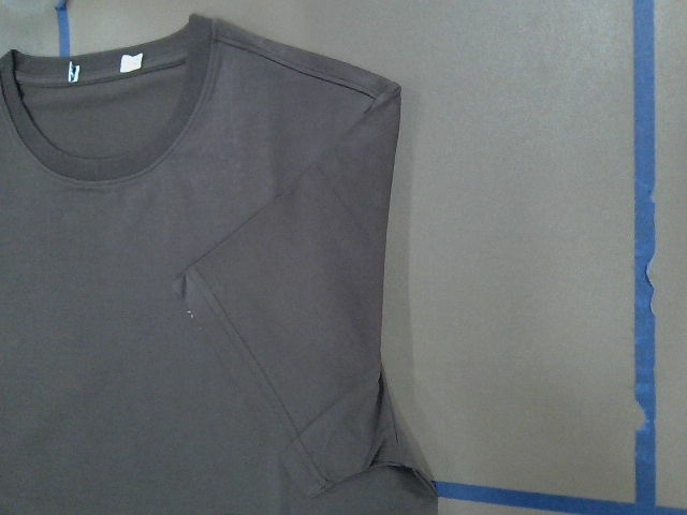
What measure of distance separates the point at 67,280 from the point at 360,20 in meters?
0.292

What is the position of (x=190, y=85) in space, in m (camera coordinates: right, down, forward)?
(-0.110, -0.122, 0.355)

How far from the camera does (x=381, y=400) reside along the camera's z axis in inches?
12.22

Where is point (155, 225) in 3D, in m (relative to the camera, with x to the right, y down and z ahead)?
(-0.139, -0.022, 0.365)

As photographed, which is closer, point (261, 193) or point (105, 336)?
point (261, 193)

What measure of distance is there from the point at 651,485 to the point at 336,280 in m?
0.212

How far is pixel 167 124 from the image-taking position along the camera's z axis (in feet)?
1.187

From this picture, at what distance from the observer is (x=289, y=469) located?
33.1 centimetres

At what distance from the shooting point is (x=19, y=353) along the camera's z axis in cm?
40.0

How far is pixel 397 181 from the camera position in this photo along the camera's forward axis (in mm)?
314

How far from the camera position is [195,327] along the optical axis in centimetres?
35.4

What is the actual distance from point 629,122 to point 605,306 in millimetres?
103

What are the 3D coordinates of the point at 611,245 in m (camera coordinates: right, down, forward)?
(0.149, -0.006, 0.278)

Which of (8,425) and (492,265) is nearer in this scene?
(492,265)

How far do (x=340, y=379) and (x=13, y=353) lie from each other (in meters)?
0.279

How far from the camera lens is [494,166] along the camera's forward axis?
29.7cm

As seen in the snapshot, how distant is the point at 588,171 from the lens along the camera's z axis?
0.282 meters

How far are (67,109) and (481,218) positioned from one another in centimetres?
32.7

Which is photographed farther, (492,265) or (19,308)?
(19,308)

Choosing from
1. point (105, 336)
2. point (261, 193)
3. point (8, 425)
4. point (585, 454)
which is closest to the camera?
point (585, 454)

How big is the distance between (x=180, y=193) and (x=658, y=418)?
332 mm

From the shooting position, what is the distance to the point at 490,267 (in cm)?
29.7

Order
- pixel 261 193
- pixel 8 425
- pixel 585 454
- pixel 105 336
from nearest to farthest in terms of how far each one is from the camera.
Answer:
pixel 585 454 → pixel 261 193 → pixel 105 336 → pixel 8 425
